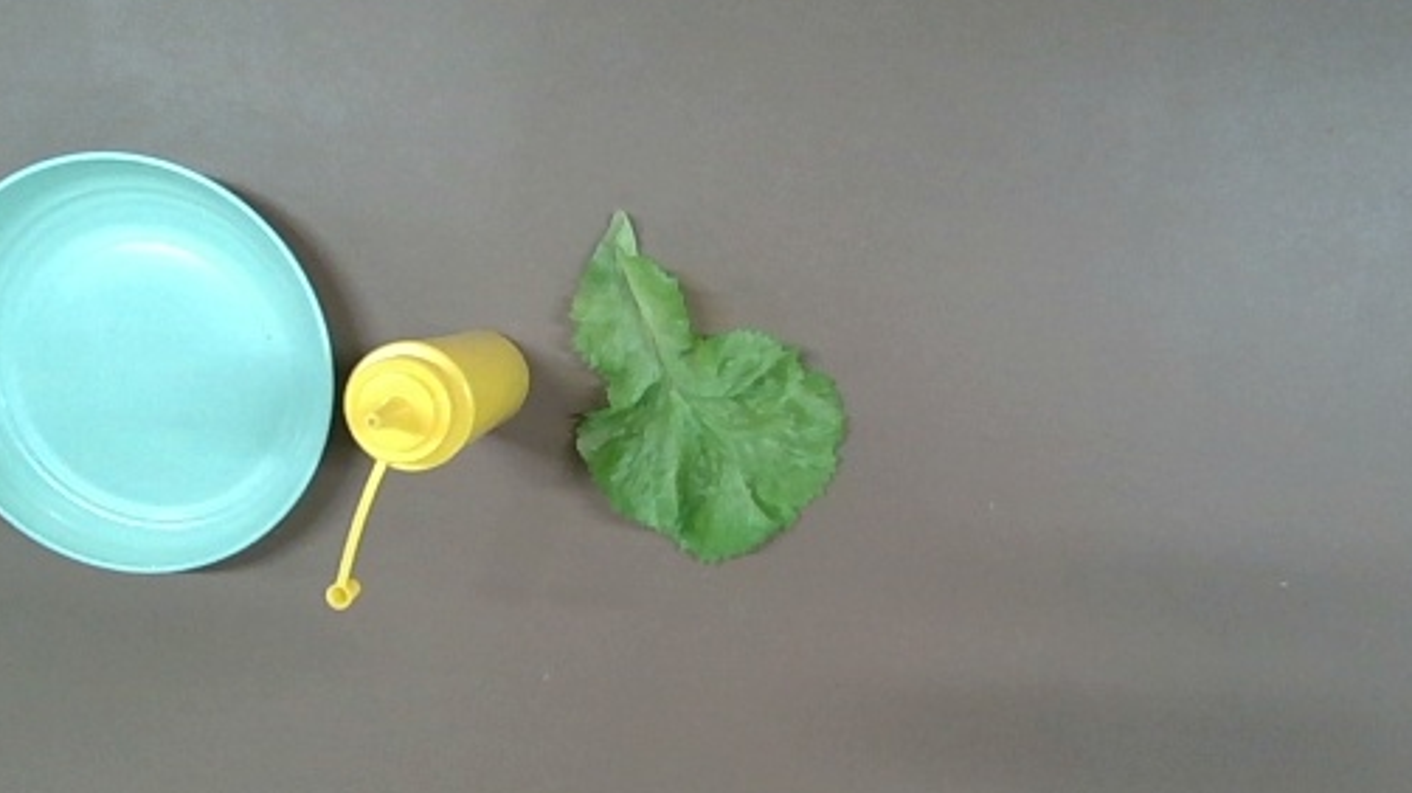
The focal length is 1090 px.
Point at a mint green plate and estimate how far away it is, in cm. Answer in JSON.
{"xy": [127, 361], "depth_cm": 53.1}
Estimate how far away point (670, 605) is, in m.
0.557
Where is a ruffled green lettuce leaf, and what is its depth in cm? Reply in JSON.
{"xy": [707, 420], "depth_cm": 52.8}
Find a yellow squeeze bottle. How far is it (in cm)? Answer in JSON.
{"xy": [443, 397], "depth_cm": 39.0}
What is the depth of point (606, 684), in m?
0.567
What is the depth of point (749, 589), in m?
0.554
